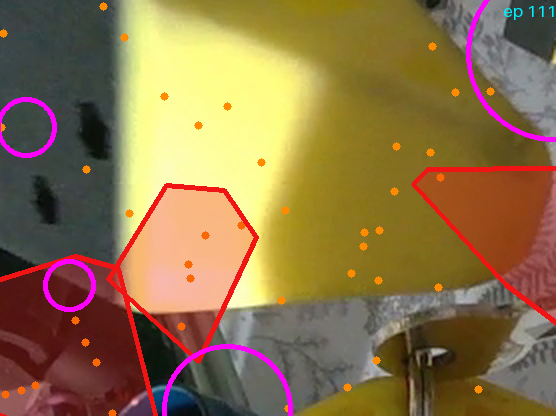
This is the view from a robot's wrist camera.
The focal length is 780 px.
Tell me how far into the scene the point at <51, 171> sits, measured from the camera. Estimated at 3.3 inches.
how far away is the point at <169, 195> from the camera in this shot The depth is 2.7 inches.
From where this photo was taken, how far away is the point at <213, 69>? 2.5 inches.
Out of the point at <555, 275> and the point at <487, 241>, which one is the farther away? The more distant is the point at <555, 275>.
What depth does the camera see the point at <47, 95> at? 3.1 inches from the camera.
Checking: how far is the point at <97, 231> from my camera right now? It's 3.1 inches away.
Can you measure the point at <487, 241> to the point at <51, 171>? They're about 1.8 inches apart.
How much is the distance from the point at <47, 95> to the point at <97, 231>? Looks like 0.6 inches.
